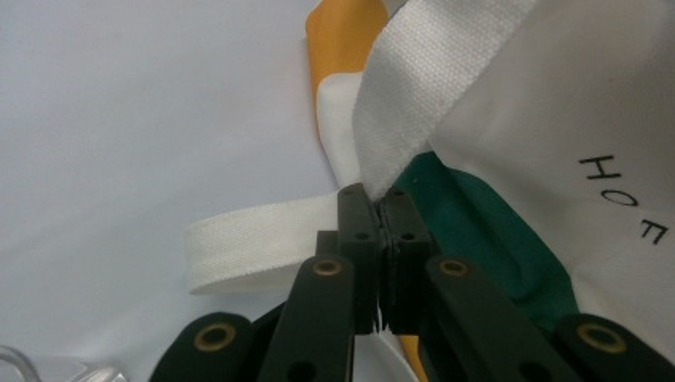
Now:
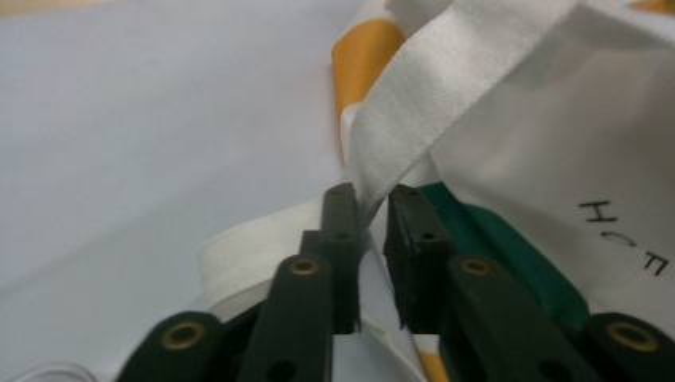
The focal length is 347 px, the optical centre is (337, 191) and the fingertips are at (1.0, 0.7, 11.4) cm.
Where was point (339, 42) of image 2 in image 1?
[313, 12]
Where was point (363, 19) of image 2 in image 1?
out of view
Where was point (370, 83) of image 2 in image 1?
[346, 54]
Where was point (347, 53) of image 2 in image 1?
[322, 23]
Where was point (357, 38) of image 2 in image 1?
[331, 7]
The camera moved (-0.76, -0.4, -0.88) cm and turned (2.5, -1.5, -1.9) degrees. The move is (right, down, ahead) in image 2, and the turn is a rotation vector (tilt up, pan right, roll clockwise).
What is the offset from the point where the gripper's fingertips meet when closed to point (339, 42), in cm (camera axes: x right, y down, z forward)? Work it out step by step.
In image 1: (313, 12)
Lens distortion: small
Corrected for the turn = (313, 12) rotated by (-2.5, 1.5, 1.9) degrees = (328, 30)
Parallax in y = 30 − 42 = -12 px
Pixels from centre = 30 − 191 = -161 px
Depth = (focal length × move down − pixels from centre × move ahead) ÷ parallax = (347 × (-0.4) − (-161) × (-0.88)) ÷ (-12) = (-138.8 − 141.68) ÷ (-12) = -280.48 ÷ (-12) = 23.4 cm
Right of the camera = (x − centre x) × depth ÷ focal length = (339 − 337) × 23.4 ÷ 347 = 0.1 cm
Down from the camera = (y − centre y) × depth ÷ focal length = (42 − 191) × 23.4 ÷ 347 = -10.0 cm
Offset = (right, down, depth) − fingertips = (0.1, -10.0, 23.4) − (1.0, 0.7, 11.4) = (-0.9, -10.7, 12.0) cm
Is that point where the fingertips would close? no
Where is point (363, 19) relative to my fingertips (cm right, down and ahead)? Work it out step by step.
In image 1: out of view, so can't triangulate
Depth ≈ 22.4 cm
Right of the camera = (x − centre x) × depth ÷ focal length = (363 − 337) × 22.4 ÷ 347 = 1.7 cm
Down from the camera = (y − centre y) × depth ÷ focal length = (19 − 191) × 22.4 ÷ 347 = -11.1 cm
Offset = (right, down, depth) − fingertips = (1.7, -11.1, 22.4) − (1.0, 0.7, 11.4) = (0.7, -11.8, 11.0) cm
Is that point where the fingertips would close? no
